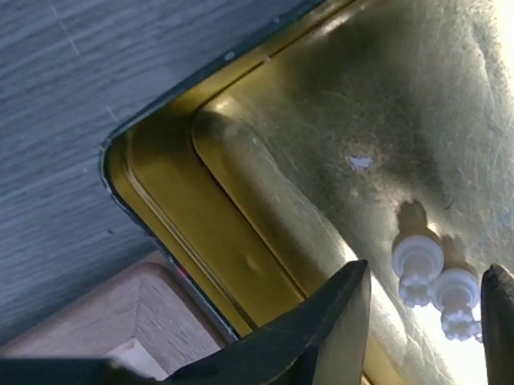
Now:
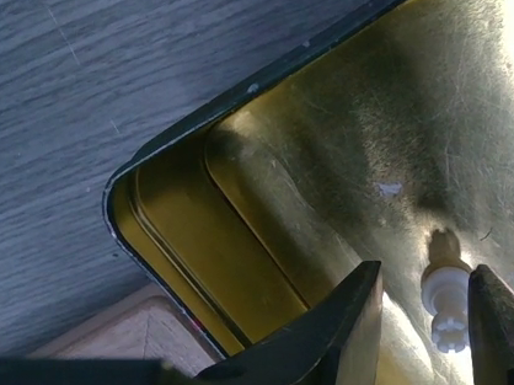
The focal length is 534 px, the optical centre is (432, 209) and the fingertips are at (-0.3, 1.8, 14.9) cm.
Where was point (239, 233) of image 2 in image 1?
[224, 205]
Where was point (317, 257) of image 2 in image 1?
[296, 228]
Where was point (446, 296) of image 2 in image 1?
[414, 259]
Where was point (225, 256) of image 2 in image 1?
[213, 224]
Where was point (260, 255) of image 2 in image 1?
[243, 226]
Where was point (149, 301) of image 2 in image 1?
[141, 268]
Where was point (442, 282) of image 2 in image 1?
[410, 247]
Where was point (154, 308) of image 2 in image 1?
[145, 273]
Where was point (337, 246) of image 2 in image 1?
[314, 217]
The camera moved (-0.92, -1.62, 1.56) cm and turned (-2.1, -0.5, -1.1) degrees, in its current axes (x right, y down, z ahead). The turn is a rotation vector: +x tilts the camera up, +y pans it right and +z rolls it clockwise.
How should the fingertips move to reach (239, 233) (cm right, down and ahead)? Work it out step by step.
In image 1: (224, 205)
Lens distortion: small
Without the rotation = (224, 205) rotated by (2.1, 0.5, 1.1) degrees = (229, 182)
Parallax in y = 182 - 233 = -51 px
Pixels from centre = 182 - 209 = -27 px
Depth = (focal length * move down - pixels from centre * move ahead) / parallax = (534 * (-1.62) - (-27) * 1.56) / (-51) = (-865.08 - (-42.12)) / (-51) = -822.96 / (-51) = 16.1 cm
Right of the camera = (x - centre x) * depth / focal length = (239 - 432) * 16.1 / 534 = -5.8 cm
Down from the camera = (y - centre y) * depth / focal length = (233 - 209) * 16.1 / 534 = 0.7 cm
Offset = (right, down, depth) - fingertips = (-5.8, 0.7, 16.1) - (-0.3, 1.8, 14.9) = (-5.5, -1.1, 1.2) cm
Would closing now pinch that exact spot? no
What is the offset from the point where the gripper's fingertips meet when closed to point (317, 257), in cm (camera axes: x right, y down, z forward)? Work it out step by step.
In image 1: (296, 228)
Lens distortion: small
Without the rotation = (296, 228) rotated by (2.1, 0.5, 1.1) degrees = (301, 206)
Parallax in y = 206 - 257 = -51 px
Pixels from centre = 206 - 209 = -3 px
Depth = (focal length * move down - pixels from centre * move ahead) / parallax = (534 * (-1.62) - (-3) * 1.56) / (-51) = (-865.08 - (-4.68)) / (-51) = -860.4 / (-51) = 16.9 cm
Right of the camera = (x - centre x) * depth / focal length = (317 - 432) * 16.9 / 534 = -3.6 cm
Down from the camera = (y - centre y) * depth / focal length = (257 - 209) * 16.9 / 534 = 1.5 cm
Offset = (right, down, depth) - fingertips = (-3.6, 1.5, 16.9) - (-0.3, 1.8, 14.9) = (-3.3, -0.3, 2.0) cm
Would closing now pinch that exact spot? maybe
